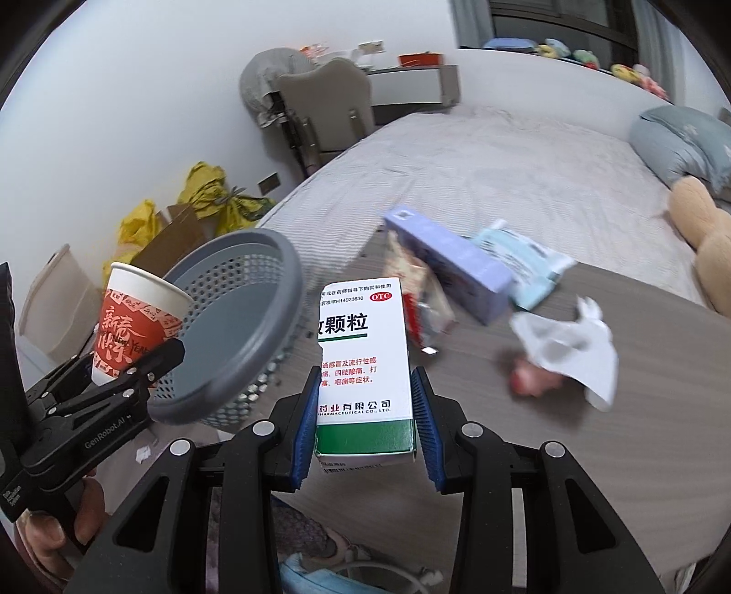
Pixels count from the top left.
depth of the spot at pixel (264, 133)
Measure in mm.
About 1335 mm

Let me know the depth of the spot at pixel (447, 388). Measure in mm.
About 197 mm

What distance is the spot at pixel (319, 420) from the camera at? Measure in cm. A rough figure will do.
About 10 cm

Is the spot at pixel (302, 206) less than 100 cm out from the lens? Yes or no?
Yes

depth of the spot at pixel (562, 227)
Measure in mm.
About 428 mm

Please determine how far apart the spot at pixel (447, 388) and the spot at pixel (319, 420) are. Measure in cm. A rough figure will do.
About 13 cm

